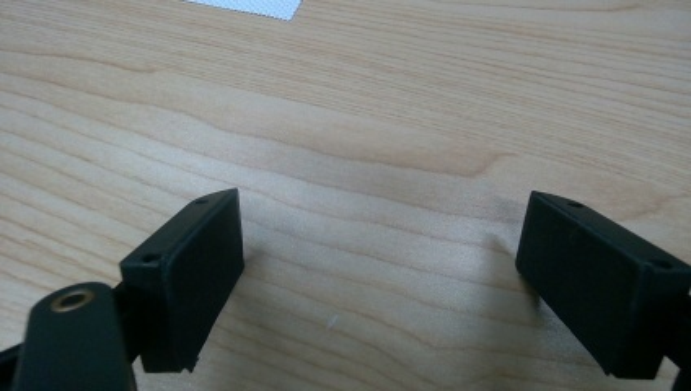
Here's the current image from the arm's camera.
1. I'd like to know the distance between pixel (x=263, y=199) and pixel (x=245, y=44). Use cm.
Approximately 8.8 centimeters.
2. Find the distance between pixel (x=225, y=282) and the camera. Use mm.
Roughly 93 millimeters from the viewpoint.
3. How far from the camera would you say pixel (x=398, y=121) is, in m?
That's 0.158 meters.
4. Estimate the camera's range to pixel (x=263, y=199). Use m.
The depth is 0.148 meters.
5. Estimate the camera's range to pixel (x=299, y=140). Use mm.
It's roughly 157 millimeters from the lens.
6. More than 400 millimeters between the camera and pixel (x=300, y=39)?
No
